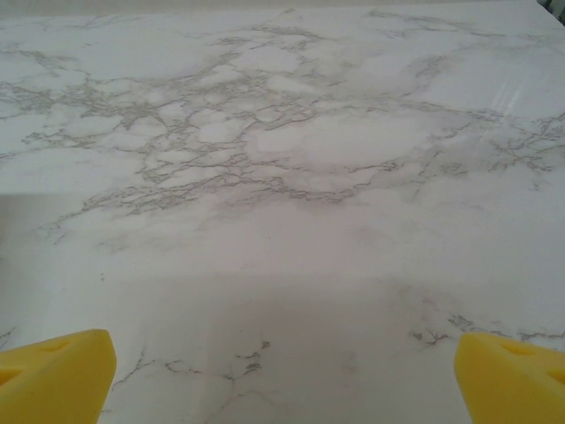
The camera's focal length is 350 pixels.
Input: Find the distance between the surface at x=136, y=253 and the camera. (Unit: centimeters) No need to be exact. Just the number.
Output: 18
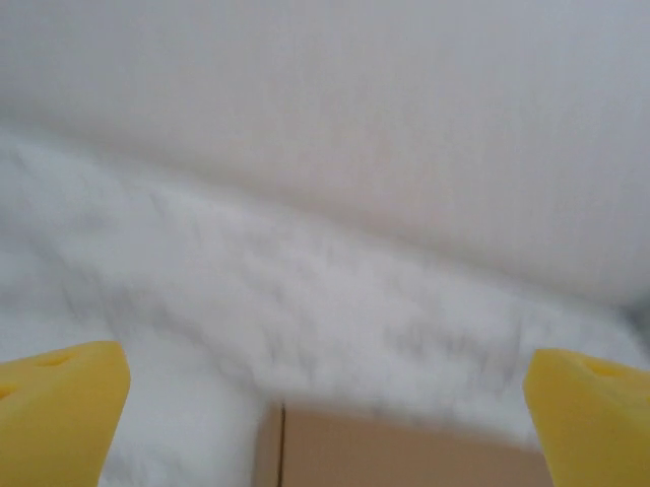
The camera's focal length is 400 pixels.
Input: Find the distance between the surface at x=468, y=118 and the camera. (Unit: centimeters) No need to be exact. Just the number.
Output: 49
